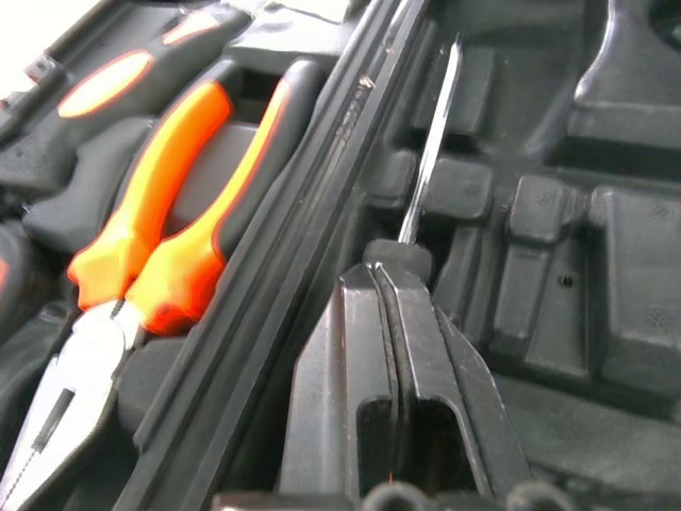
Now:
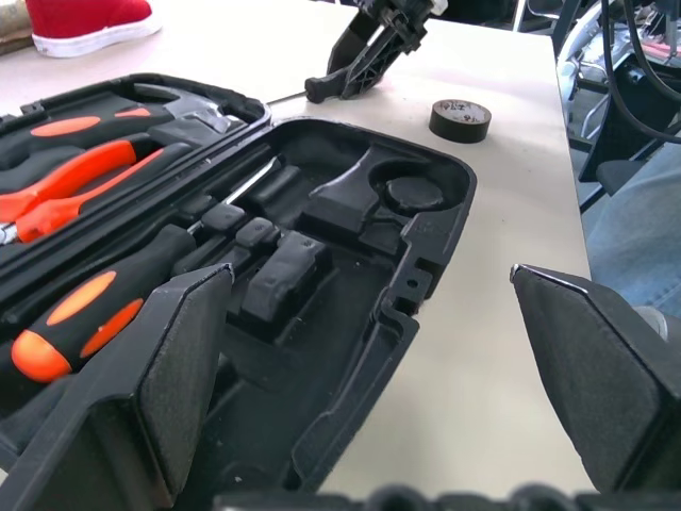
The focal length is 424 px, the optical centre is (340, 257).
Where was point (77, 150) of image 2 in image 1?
[142, 123]
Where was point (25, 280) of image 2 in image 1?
[216, 434]
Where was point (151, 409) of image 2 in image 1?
on the gripper
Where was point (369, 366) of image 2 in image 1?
out of view
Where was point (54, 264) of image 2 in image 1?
[246, 384]
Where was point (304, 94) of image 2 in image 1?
out of view
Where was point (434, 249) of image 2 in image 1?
out of view
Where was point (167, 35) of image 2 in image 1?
out of view
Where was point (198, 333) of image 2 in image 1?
on the gripper
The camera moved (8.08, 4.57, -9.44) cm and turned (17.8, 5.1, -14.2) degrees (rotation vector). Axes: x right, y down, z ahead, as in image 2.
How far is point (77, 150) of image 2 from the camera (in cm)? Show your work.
In image 1: (142, 123)
Lens distortion: small
Corrected for the turn = (142, 123) rotated by (-17.8, -5.1, 14.2) degrees = (132, 208)
Parallax in y = 208 - 150 = 58 px
Pixels from centre = 208 - 257 = -49 px
Depth = (focal length * move down - pixels from centre * move ahead) / parallax = (424 * 4.57 - (-49) * (-9.44)) / 58 = (1937.68 - 462.56) / 58 = 1475.12 / 58 = 25.4 cm
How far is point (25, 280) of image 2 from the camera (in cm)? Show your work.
In image 1: (216, 434)
Lens distortion: small
Corrected for the turn = (216, 434) rotated by (-17.8, -5.1, 14.2) degrees = (75, 574)
Parallax in y = 574 - 280 = 294 px
Pixels from centre = 574 - 257 = 317 px
Depth = (focal length * move down - pixels from centre * move ahead) / parallax = (424 * 4.57 - 317 * (-9.44)) / 294 = (1937.68 - (-2992.48)) / 294 = 4930.16 / 294 = 16.8 cm
